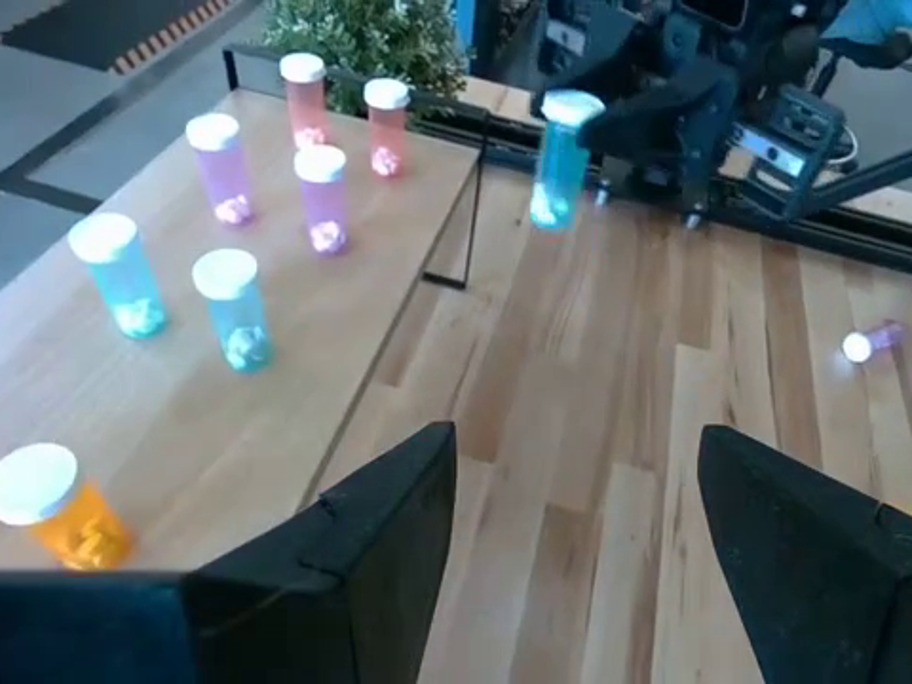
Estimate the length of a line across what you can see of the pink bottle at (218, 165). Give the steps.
Real size ≈ 6.6 cm
Endpoints: (209, 115), (230, 225)
Apparent size = √((230 − 209)² + (225 − 115)²) = 112 px
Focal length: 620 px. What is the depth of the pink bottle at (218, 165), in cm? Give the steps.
Depth = focal length × real size ÷ apparent size = 620 × 6.6 ÷ 112 = 36.5 cm
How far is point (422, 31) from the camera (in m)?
0.540
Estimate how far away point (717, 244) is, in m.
0.691
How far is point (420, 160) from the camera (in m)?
0.452
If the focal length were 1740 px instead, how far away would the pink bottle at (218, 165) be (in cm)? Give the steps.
Depth = focal length × real size ÷ apparent size = 1740 × 6.6 ÷ 112 = 102.5 cm
